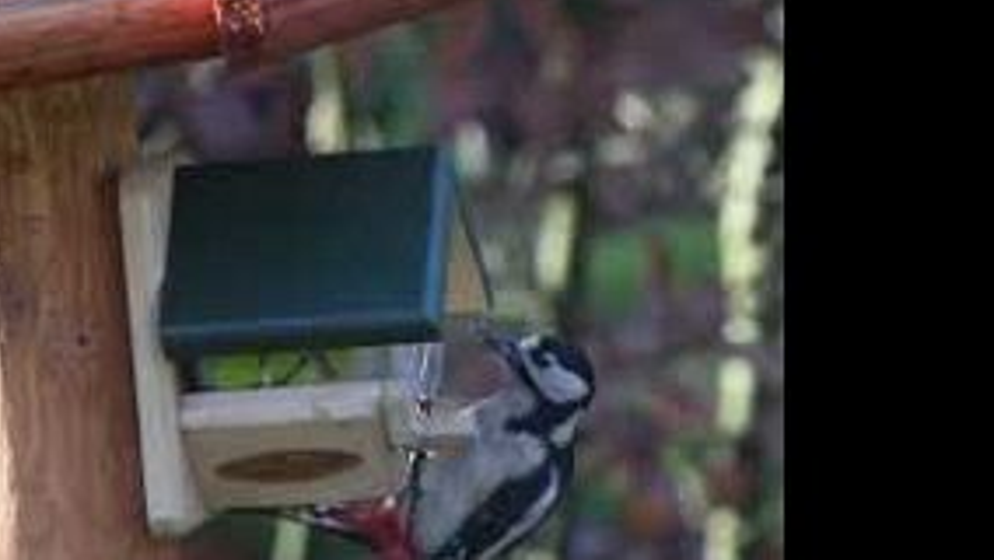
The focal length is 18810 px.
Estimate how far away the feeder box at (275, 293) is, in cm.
1231.0
